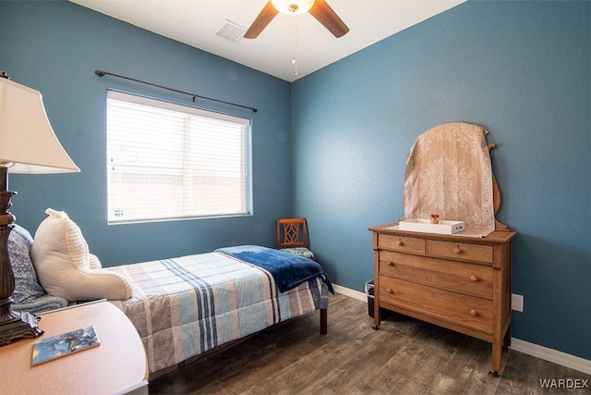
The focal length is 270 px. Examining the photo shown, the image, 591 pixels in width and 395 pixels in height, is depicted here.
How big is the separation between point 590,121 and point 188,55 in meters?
3.50

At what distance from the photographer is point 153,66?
2.76m

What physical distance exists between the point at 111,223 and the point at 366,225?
256cm

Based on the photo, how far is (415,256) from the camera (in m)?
2.18

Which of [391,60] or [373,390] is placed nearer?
[373,390]

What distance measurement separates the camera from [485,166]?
2217 mm

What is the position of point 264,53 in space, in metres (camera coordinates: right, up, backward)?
(-0.36, 1.65, -3.15)

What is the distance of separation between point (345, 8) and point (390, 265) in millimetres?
2255

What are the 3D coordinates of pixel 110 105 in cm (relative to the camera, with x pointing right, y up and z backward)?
(-174, 86, -257)

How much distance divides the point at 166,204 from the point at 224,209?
0.69 meters

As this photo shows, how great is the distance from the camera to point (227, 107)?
10.8ft

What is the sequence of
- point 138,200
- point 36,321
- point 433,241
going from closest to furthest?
point 36,321 → point 433,241 → point 138,200

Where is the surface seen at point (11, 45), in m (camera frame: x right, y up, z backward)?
(-2.17, 1.16, -2.10)

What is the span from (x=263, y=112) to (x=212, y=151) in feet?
2.91

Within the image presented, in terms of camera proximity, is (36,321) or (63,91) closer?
(36,321)

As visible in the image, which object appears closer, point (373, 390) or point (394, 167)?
point (373, 390)

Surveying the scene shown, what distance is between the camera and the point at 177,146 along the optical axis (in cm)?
299

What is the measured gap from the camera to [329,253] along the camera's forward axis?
3484 mm

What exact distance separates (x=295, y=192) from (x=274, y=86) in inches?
58.9

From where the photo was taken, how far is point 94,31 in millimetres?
2439

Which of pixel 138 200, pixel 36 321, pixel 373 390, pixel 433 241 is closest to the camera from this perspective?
pixel 36 321

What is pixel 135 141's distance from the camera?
2719 millimetres

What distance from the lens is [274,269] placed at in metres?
2.15
